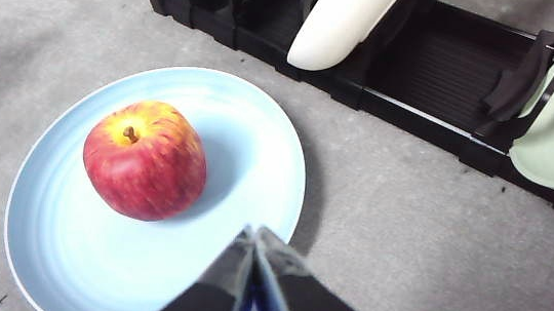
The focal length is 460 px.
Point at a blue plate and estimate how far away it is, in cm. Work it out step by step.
Pixel: (248, 172)
Edge pixels: (11, 267), (285, 113)
Size in pixels = √((285 - 11)² + (267 - 113)²) = 314 px
Actual size ≈ 20.0 cm
Distance from the camera = focal length · actual size / size in pixels = 460 · 20.0 / 314 = 29.3 cm
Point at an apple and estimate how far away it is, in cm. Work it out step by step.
Pixel: (145, 160)
Edge pixels: (118, 110), (175, 215)
Size in pixels = √((175 - 118)² + (215 - 110)²) = 119 px
Actual size ≈ 7.4 cm
Distance from the camera = focal length · actual size / size in pixels = 460 · 7.4 / 119 = 28.6 cm
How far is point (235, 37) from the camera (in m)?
0.385
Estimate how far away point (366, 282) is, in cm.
27.6
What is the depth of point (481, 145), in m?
0.290
